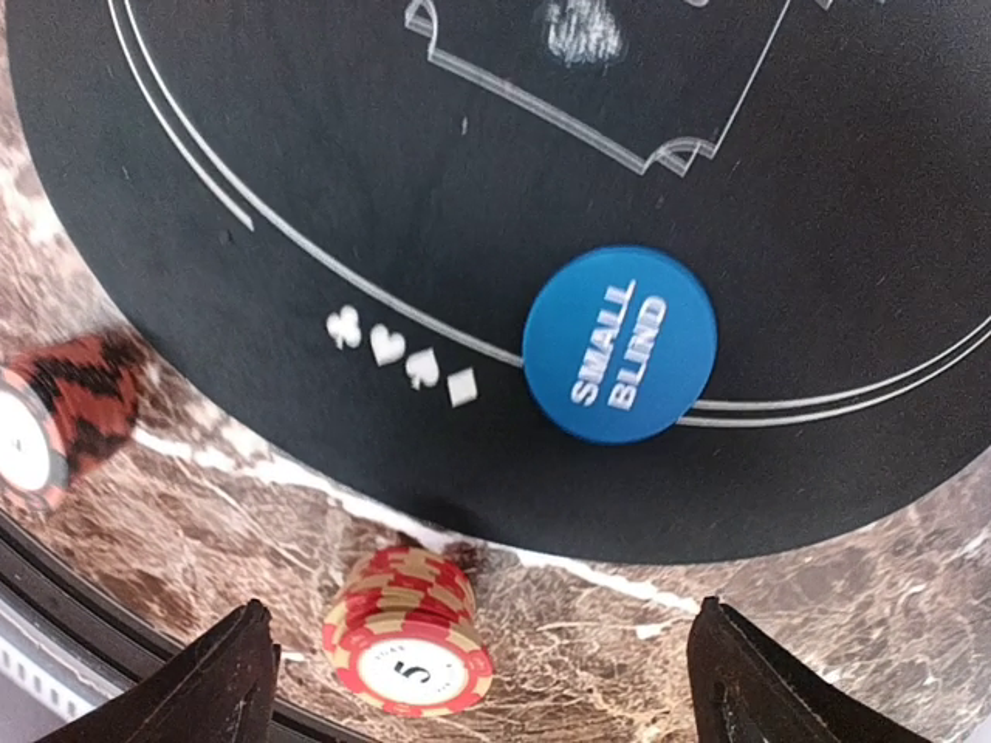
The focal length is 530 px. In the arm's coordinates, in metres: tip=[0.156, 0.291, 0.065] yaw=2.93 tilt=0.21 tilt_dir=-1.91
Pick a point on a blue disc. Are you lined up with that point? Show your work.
Blue disc: at (621, 325)
Going straight down, the gripper lands at: (478, 521)
Gap right in the image ≈ 0.035 m
Gap up in the image ≈ 0.053 m
Image right, in the arm's axes = (cos(yaw), sin(yaw)) = (cos(2.93), sin(2.93)) = (-0.978, 0.210)
Image up, in the arm's axes = (-sin(yaw), cos(yaw)) = (-0.210, -0.978)
Move = gap right × image right + gap up × image up = 0.035 × (-0.978, 0.210) + 0.053 × (-0.210, -0.978) = (-0.045, -0.044) m
Goal = tip + move = (0.156, 0.291) + (-0.045, -0.044) = (0.111, 0.247) m
Distance to move = √((-0.045)² + (-0.044)²) = 0.063 m
Lined up (within 0.02 m)? 0.063 ≥ 0.02, so no
